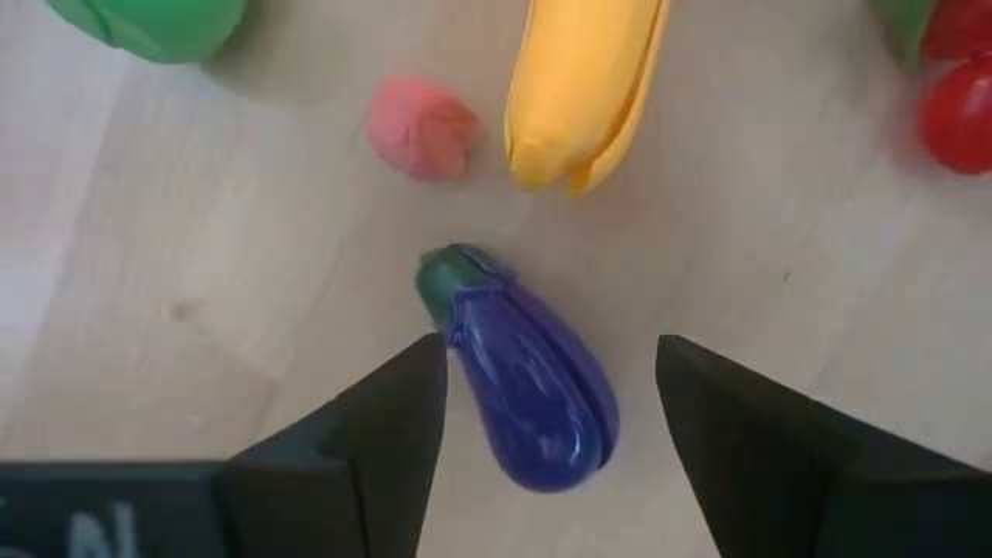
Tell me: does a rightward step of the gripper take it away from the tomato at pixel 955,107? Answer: No
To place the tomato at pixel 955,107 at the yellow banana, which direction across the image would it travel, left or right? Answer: Left
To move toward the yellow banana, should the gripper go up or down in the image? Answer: Up
